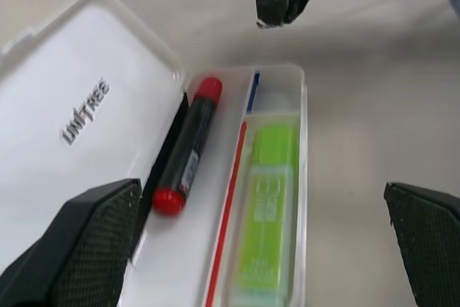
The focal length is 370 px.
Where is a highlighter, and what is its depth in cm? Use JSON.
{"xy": [260, 283], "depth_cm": 15.3}
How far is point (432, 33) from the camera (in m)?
0.299
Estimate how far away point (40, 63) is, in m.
0.177
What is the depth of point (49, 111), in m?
0.173
